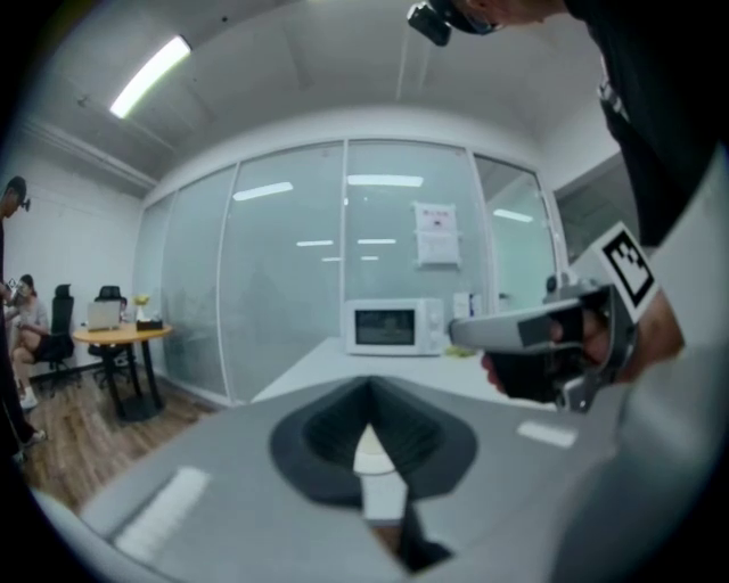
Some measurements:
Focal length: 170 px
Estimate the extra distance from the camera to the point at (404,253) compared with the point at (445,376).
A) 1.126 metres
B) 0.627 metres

B

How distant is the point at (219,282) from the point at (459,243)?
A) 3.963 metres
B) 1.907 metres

B

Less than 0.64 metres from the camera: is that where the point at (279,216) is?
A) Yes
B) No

B

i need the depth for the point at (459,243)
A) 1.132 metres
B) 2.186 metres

A

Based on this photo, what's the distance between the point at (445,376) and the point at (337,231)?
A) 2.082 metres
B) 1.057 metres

B

